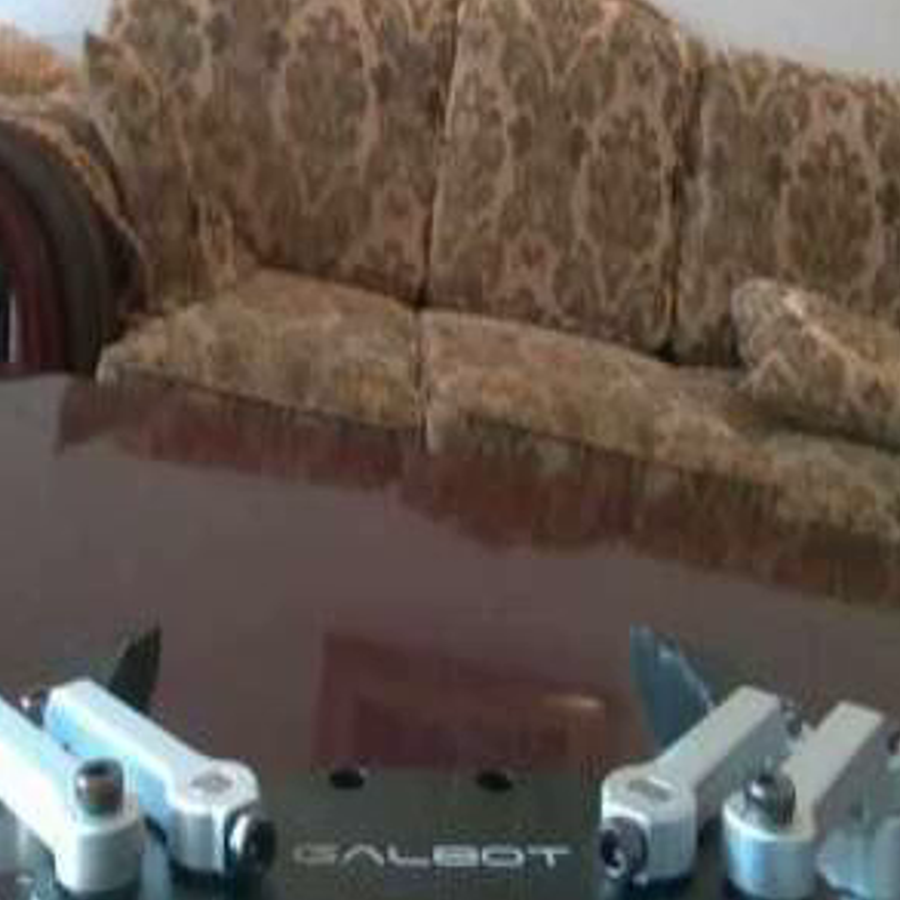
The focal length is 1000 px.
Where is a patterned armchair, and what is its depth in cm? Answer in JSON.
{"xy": [468, 219], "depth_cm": 216.5}
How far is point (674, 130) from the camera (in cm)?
217.4
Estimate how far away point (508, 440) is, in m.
1.584
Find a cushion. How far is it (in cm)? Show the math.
Location: (569, 112)
Endpoints: (443, 136), (684, 163)
Size in the image = sqrt((684 - 443)**2 + (163 - 136)**2) = 243 px
Real size ~ 52.8 cm
Distance = focal length * real size / size in the image = 1000 * 52.8 / 243 = 217.3 cm
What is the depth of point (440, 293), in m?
2.163
